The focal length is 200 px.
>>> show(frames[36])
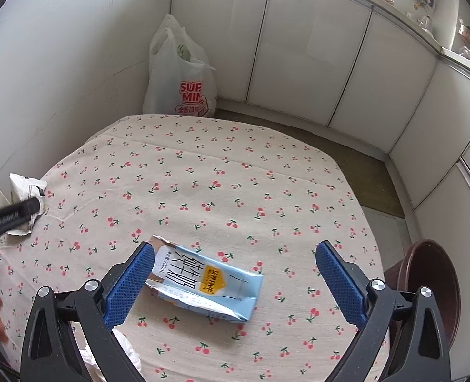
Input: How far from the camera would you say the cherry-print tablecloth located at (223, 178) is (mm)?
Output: Close to 299mm.
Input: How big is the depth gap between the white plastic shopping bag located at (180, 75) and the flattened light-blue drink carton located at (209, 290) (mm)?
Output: The gap is 437mm.
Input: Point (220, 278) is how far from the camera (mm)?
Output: I'd say 177mm.
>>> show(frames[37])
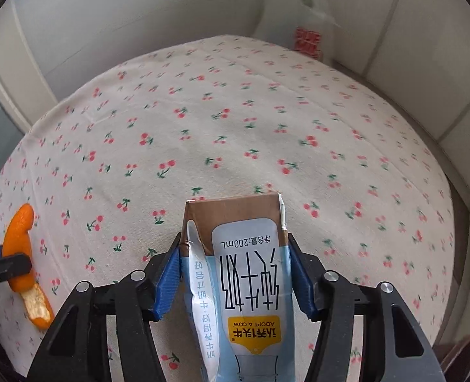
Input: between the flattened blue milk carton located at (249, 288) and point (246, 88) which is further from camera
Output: Farther: point (246, 88)
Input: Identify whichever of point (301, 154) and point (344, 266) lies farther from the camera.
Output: Looks like point (301, 154).
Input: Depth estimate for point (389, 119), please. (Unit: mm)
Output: 202mm or so.
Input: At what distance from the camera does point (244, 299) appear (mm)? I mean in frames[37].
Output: Estimated at 82mm.
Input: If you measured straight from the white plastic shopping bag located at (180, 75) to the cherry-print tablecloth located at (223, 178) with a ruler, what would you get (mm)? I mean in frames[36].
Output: About 535mm.
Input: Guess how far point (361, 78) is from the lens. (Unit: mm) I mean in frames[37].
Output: 571mm.
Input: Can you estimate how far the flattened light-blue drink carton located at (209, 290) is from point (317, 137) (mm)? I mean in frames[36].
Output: About 926mm apart.
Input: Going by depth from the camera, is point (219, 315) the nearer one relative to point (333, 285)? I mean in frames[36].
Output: No
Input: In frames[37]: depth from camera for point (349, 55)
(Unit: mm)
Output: Roughly 532mm from the viewpoint.
